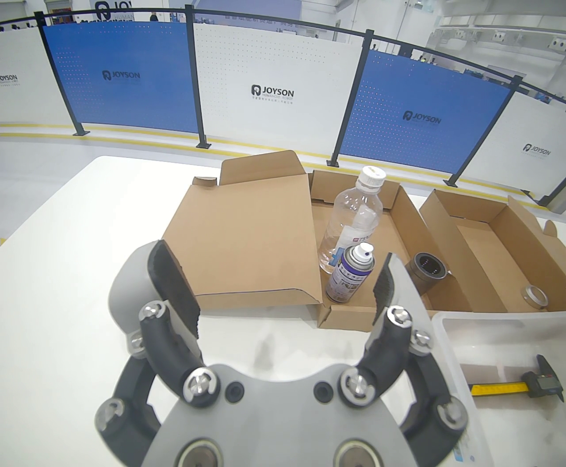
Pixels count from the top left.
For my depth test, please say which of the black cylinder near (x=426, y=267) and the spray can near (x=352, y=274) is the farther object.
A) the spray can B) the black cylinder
B)
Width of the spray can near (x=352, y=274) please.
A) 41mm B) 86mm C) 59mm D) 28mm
A)
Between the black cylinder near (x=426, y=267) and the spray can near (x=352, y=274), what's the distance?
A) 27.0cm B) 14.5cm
B)
